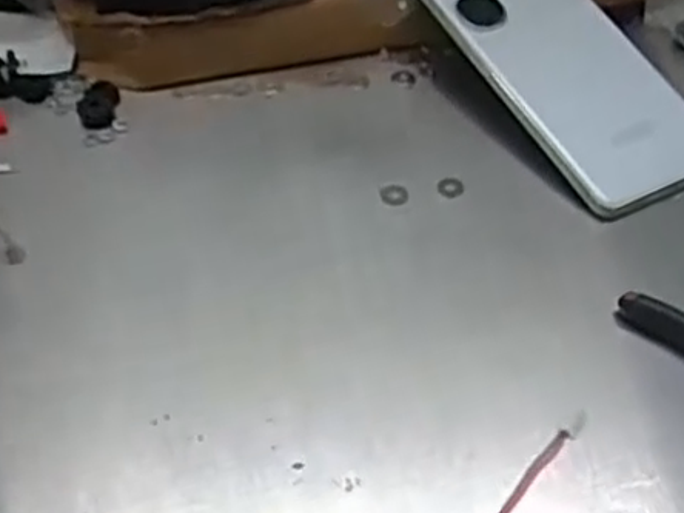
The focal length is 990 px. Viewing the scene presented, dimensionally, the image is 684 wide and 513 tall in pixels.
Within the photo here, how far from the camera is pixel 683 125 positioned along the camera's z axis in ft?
1.41

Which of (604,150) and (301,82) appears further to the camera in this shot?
(301,82)

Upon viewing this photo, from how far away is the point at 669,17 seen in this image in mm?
500

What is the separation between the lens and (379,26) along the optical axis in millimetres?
463

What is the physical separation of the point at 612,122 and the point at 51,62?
258 mm

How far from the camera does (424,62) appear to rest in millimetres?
480

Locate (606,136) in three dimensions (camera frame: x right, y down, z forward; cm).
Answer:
(11.4, -5.2, 42.0)

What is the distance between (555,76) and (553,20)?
1.46 inches

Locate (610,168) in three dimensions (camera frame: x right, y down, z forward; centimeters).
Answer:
(11.4, -3.7, 41.2)

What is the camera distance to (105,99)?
17.90 inches

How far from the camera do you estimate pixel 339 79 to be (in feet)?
1.56

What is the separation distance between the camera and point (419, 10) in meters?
0.48

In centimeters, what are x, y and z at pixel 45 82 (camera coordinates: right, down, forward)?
(-13.4, -7.9, 46.7)

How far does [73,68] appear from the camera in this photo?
47.2 centimetres

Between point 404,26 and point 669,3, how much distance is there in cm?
14.6

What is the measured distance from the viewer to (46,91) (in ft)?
1.53

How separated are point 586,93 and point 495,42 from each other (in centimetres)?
4.8

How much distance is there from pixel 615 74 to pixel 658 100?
0.02m

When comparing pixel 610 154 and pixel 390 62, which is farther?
pixel 390 62
